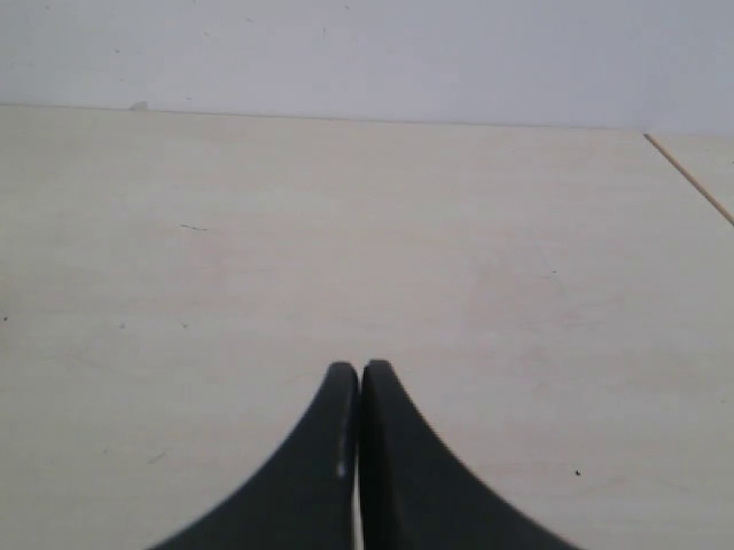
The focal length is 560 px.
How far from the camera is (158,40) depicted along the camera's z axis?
24.51 inches

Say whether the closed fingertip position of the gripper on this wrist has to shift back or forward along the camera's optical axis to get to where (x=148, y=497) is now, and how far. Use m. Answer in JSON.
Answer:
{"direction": "forward", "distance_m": 0.159}

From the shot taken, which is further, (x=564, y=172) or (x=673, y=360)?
(x=564, y=172)

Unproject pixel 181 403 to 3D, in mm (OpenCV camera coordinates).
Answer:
(-106, 87, 327)

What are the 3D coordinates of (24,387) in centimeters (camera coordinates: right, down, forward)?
(-19.7, 7.8, 33.0)

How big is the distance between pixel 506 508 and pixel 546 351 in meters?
0.328

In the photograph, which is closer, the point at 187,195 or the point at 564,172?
the point at 187,195

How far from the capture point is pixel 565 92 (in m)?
0.662

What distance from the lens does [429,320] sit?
0.396 m

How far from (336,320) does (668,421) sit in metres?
0.212

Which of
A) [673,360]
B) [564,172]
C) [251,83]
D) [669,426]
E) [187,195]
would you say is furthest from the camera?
[251,83]

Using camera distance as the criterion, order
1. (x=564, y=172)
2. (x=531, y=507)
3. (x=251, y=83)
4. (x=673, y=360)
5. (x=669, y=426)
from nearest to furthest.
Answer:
(x=531, y=507) → (x=669, y=426) → (x=673, y=360) → (x=564, y=172) → (x=251, y=83)

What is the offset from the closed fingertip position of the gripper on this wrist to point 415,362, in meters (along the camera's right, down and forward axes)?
(0.033, 0.039, 0.242)

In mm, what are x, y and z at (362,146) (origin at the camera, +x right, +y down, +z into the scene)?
(-3, -118, 626)

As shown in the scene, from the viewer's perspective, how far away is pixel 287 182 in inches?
21.61

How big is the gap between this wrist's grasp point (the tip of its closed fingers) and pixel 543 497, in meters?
0.214

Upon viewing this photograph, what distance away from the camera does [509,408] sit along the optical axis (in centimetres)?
33.6

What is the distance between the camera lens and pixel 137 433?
309mm

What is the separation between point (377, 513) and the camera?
75 mm

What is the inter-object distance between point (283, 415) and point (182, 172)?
0.318 meters

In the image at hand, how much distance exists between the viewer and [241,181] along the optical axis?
546 mm

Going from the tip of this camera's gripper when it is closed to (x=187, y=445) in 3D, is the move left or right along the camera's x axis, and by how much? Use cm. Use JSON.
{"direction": "left", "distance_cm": 9.5}

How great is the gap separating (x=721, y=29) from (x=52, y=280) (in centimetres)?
69.6

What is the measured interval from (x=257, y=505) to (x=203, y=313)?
33.8cm

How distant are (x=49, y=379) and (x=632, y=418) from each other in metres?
0.343

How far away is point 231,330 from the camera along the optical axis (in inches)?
14.84

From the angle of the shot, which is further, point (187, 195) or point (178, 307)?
point (187, 195)
